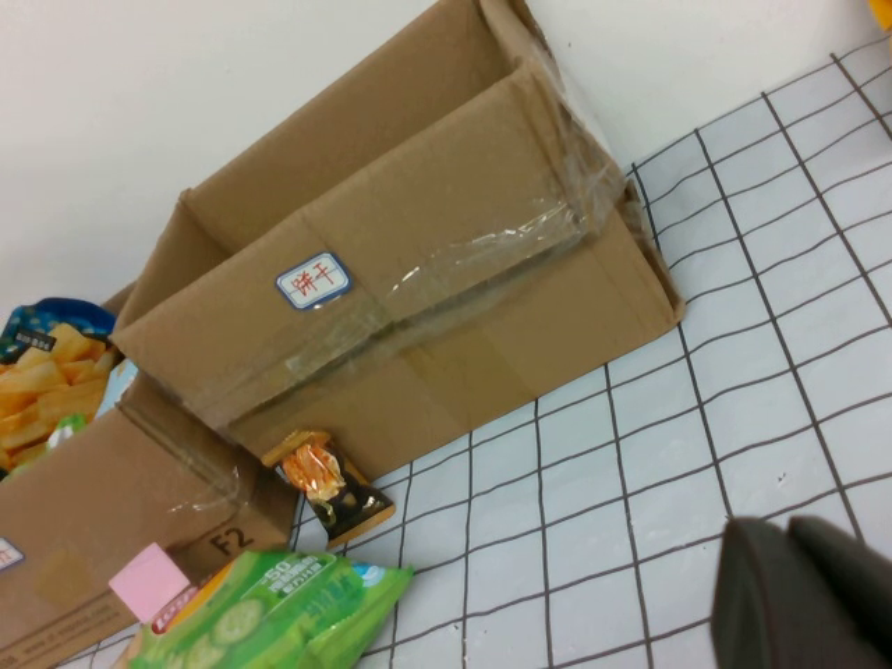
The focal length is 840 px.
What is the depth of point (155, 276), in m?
0.542
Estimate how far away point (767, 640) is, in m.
0.085
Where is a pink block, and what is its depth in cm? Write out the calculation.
Position in the image: (149, 581)
Edges: (130, 562), (166, 602)
Apparent size = √((166 - 130)² + (602 - 562)²) = 54 px
Actual size ≈ 3.4 cm
Distance from the camera = focal length · actual size / apparent size = 840 · 3.4 / 54 = 52.9 cm
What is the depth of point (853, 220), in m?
0.474
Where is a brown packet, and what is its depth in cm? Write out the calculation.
Position in the image: (349, 505)
Edges: (291, 434), (365, 532)
Apparent size = √((365 - 291)² + (532 - 434)²) = 123 px
Actual size ≈ 7.8 cm
Distance from the camera = focal length · actual size / apparent size = 840 · 7.8 / 123 = 53.3 cm
